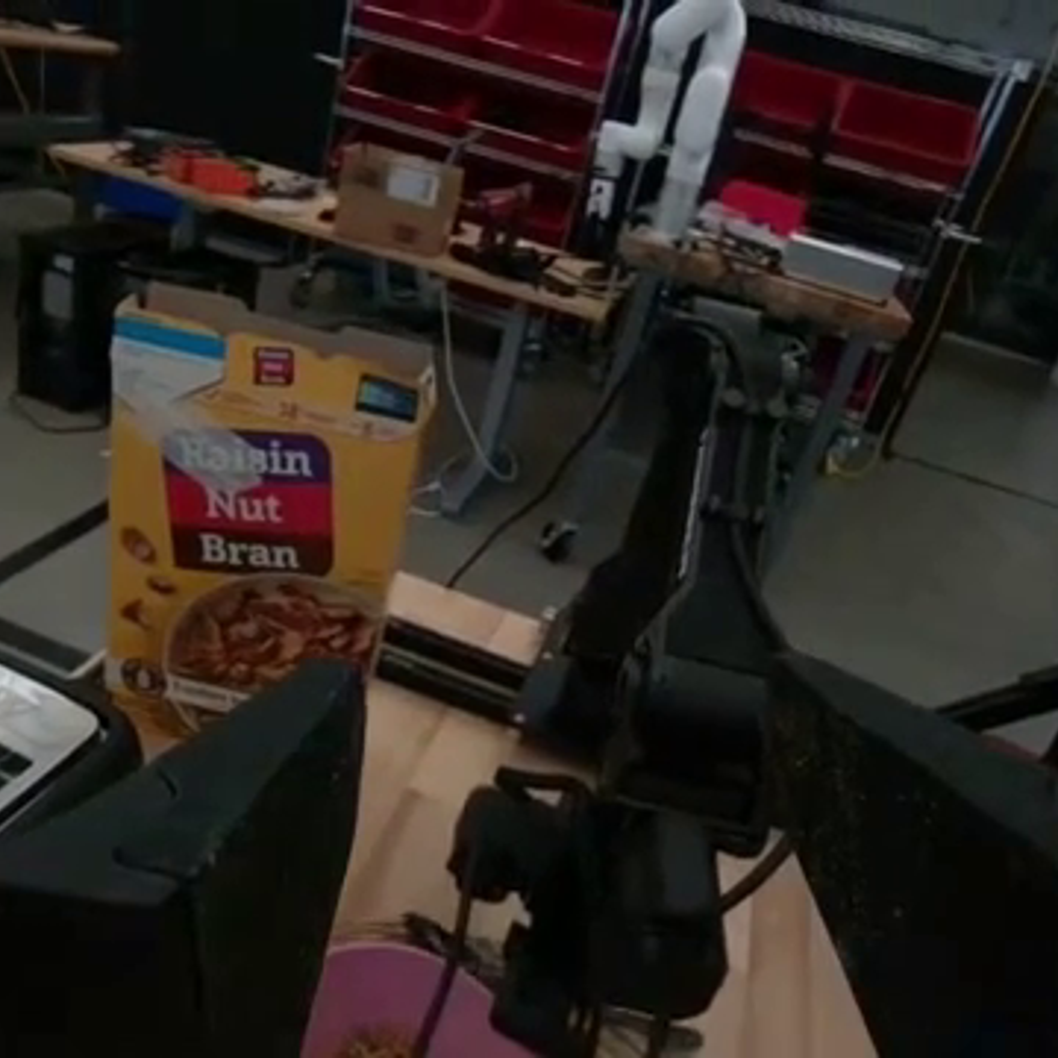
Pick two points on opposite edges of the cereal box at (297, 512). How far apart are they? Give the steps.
Actual size ≈ 20.0 cm
Opposite edges: (108, 508), (405, 515)
Size in pixels = √((405 - 108)² + (515 - 508)²) = 297 px
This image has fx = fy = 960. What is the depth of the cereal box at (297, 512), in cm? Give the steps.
Depth = focal length · actual size / size in pixels = 960 · 20.0 / 297 = 64.6 cm
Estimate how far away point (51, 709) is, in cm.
48.3
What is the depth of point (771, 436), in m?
0.510
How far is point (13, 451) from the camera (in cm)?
278.9
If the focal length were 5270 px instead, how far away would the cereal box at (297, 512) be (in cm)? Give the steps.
Depth = focal length · actual size / size in pixels = 5270 · 20.0 / 297 = 354.9 cm
